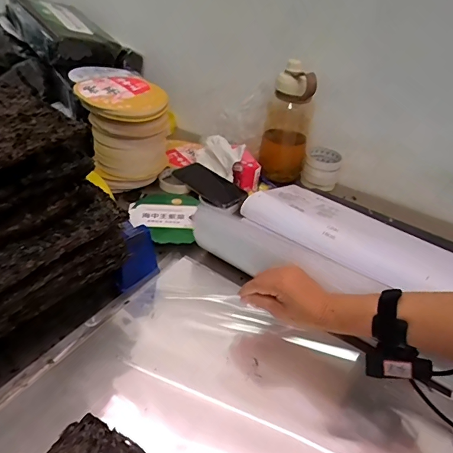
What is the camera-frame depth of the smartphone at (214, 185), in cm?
84.9
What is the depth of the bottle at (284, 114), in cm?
86.4
